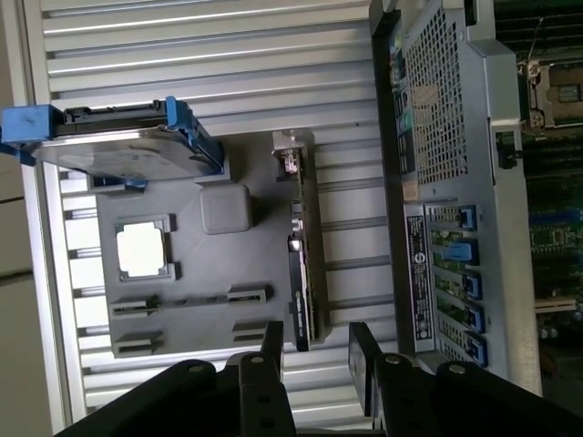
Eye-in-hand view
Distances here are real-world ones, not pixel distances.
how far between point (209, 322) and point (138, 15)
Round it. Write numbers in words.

Thirty-one centimetres

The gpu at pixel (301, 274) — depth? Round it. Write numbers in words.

Twenty-eight centimetres

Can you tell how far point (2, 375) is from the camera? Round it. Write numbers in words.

One hundred twenty-four centimetres

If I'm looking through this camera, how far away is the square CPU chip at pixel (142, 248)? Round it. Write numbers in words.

Thirty-four centimetres

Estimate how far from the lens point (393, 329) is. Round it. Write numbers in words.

Thirty-six centimetres

